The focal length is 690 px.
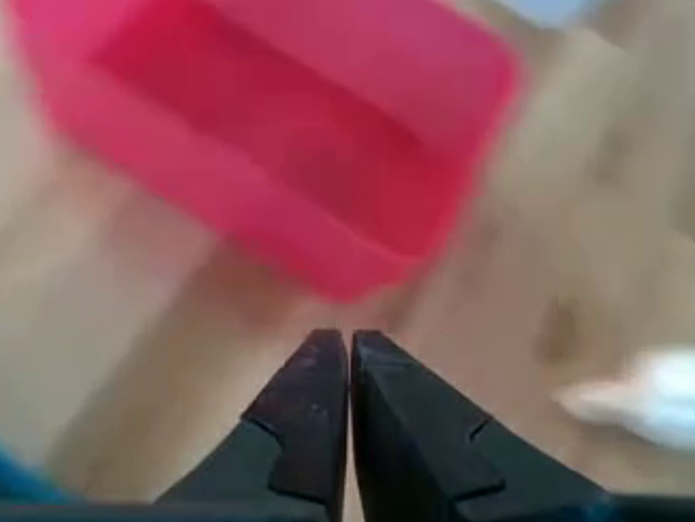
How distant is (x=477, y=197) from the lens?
0.35 metres

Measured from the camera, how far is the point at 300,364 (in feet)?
0.29

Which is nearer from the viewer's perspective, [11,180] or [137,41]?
[11,180]

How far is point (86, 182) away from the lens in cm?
28.5

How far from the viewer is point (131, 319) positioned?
268 mm

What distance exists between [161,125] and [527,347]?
0.19 m

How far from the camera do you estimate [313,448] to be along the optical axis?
0.07 m

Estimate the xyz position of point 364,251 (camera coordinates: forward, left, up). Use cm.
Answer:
(24.9, -0.6, 0.4)

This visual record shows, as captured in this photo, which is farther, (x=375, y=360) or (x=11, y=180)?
(x=11, y=180)

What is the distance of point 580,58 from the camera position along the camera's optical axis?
0.42 meters

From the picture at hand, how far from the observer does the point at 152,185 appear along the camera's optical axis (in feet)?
0.93

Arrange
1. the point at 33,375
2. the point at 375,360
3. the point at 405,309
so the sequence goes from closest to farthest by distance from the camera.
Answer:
the point at 375,360, the point at 33,375, the point at 405,309

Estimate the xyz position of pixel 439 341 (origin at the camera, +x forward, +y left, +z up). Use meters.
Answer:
(0.309, -0.039, -0.035)

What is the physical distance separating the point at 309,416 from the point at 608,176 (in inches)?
13.68

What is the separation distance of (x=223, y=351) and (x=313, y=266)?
5.0 centimetres

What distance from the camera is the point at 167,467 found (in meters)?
0.25

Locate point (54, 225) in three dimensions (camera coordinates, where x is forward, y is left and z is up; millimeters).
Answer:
(273, 120, 14)

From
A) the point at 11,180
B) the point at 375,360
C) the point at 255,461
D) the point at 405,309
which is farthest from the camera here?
the point at 405,309

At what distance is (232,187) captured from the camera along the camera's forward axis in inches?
10.08

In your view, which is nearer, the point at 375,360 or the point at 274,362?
the point at 375,360

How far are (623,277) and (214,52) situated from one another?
232 millimetres

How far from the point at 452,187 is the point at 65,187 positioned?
6.40 inches

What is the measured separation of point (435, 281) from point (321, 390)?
24.4 centimetres
